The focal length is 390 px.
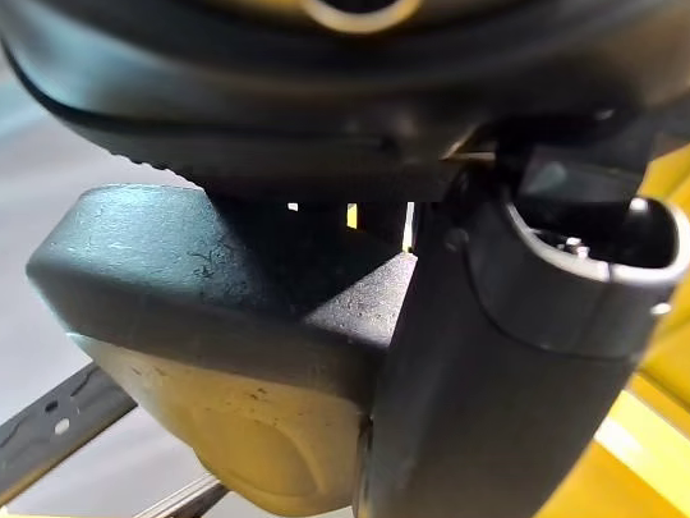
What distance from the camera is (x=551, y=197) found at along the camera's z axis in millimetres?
57

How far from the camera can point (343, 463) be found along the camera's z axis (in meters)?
0.108

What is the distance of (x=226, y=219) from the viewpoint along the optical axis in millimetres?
91

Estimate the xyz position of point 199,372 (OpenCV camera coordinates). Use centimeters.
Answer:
(-3.3, 2.6, 8.9)

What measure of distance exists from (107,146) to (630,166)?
8.1 cm

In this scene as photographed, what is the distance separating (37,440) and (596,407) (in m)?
0.391

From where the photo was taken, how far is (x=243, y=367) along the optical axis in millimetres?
84

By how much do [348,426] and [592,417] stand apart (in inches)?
2.07

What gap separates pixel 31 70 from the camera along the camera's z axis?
5.8 centimetres

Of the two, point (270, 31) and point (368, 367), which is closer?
point (270, 31)

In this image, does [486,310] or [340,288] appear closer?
[486,310]

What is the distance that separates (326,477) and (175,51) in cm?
11.4

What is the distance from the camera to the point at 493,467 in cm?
7.5

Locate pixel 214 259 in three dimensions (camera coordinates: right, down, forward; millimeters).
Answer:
(-28, 0, 85)

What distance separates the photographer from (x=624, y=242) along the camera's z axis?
0.060m

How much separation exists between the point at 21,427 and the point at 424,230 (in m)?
0.393

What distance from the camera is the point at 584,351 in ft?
0.195

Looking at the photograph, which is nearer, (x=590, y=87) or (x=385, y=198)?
(x=590, y=87)

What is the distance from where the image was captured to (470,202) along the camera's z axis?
6.0 cm

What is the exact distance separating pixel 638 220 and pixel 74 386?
1.322ft

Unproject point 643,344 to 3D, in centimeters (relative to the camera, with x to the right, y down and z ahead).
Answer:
(4.8, 1.4, 6.0)
